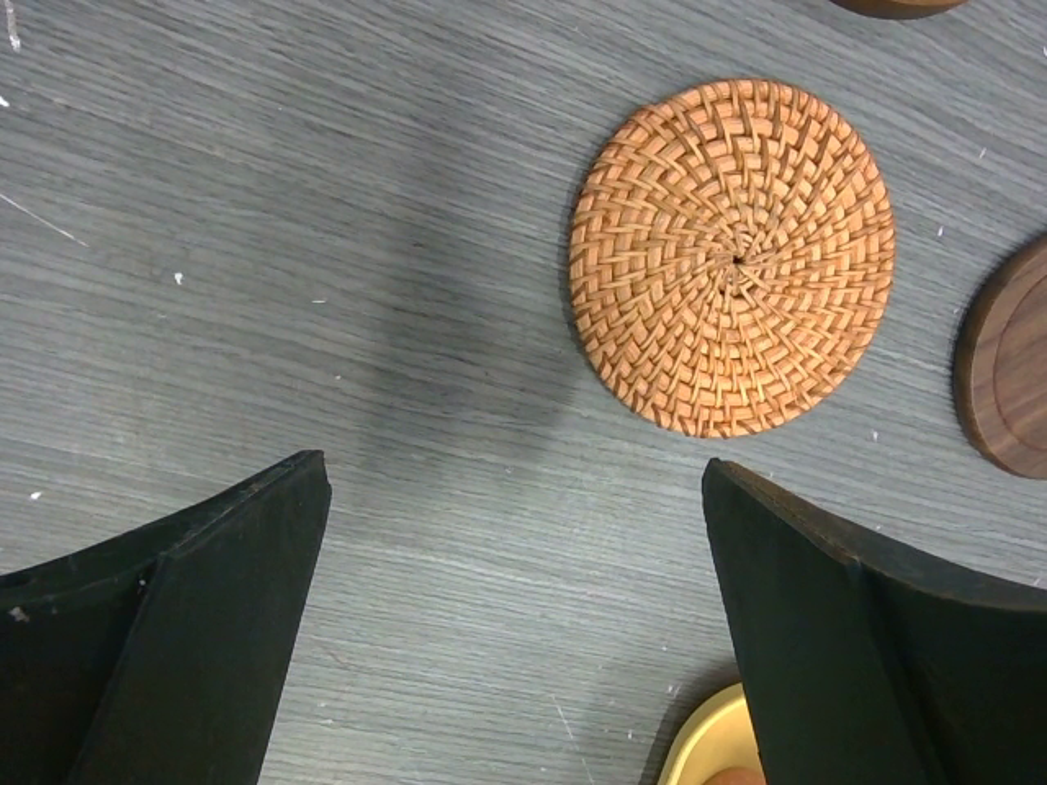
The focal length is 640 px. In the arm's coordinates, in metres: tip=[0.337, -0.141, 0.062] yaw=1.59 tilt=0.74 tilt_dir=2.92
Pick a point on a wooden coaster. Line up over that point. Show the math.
Wooden coaster: pixel (1002, 350)
Going straight down, the gripper lands at: (483, 425)
Gap right in the image ≈ 0.177 m
Gap up in the image ≈ 0.023 m
Image right, in the arm's axes = (cos(yaw), sin(yaw)) = (cos(1.59), sin(1.59)) = (-0.019, 1.000)
Image up, in the arm's axes = (-sin(yaw), cos(yaw)) = (-1.000, -0.019)
Move = gap right · image right + gap up · image up = 0.177 · (-0.019, 1.000) + 0.023 · (-1.000, -0.019) = (-0.026, 0.177) m
Goal = tip + move = (0.337, -0.141) + (-0.026, 0.177) = (0.311, 0.036) m
Distance to move = √((-0.026)² + 0.177²) = 0.179 m
Lined up before moving (within 0.02 m)? 0.179 ≥ 0.02, so no
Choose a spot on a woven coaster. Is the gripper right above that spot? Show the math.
Woven coaster: pixel (732, 237)
Going straight down, the gripper lands at: (483, 425)
Gap right in the image ≈ 0.074 m
Gap up in the image ≈ 0.057 m
Image right, in the arm's axes = (cos(yaw), sin(yaw)) = (cos(1.59), sin(1.59)) = (-0.019, 1.000)
Image up, in the arm's axes = (-sin(yaw), cos(yaw)) = (-1.000, -0.019)
Move = gap right · image right + gap up · image up = 0.074 · (-0.019, 1.000) + 0.057 · (-1.000, -0.019) = (-0.058, 0.073) m
Goal = tip + move = (0.337, -0.141) + (-0.058, 0.073) = (0.279, -0.068) m
Distance to move = √((-0.058)² + 0.073²) = 0.093 m
Lined up (within 0.02 m)? 0.093 ≥ 0.02, so no
